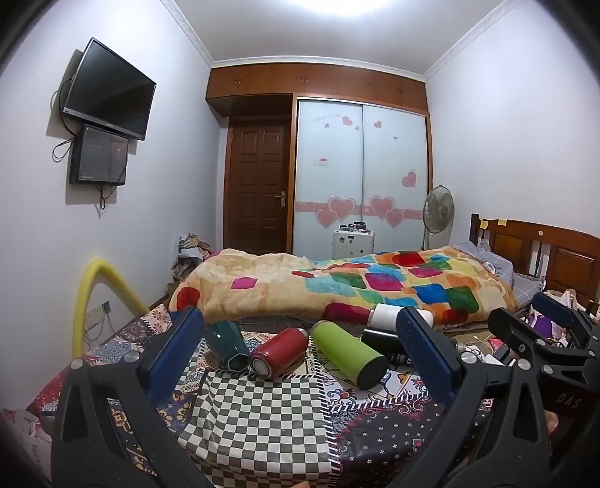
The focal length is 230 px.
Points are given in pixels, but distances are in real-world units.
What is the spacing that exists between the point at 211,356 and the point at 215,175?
2736 millimetres

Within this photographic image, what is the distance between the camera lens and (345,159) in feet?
7.20

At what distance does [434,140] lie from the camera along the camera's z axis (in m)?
2.05

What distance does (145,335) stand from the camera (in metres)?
0.53

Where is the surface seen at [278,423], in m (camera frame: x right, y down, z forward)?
(-0.030, 0.241, 0.235)

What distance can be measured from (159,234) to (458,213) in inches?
100.42

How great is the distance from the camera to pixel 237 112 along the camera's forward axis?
252.7 centimetres

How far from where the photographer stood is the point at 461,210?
167.4 cm

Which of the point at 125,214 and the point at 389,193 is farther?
the point at 389,193

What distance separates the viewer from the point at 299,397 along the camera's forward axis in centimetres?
29.2

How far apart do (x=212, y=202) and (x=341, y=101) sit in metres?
1.92

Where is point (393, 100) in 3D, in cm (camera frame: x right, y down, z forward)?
(102.3, -155.4, 203.6)

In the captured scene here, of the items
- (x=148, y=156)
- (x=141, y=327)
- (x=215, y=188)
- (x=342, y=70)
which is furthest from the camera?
(x=215, y=188)

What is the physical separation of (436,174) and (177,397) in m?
2.66

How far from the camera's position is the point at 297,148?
219.2 cm

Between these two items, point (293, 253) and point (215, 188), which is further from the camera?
point (215, 188)

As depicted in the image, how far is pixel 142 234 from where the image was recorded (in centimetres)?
133.6

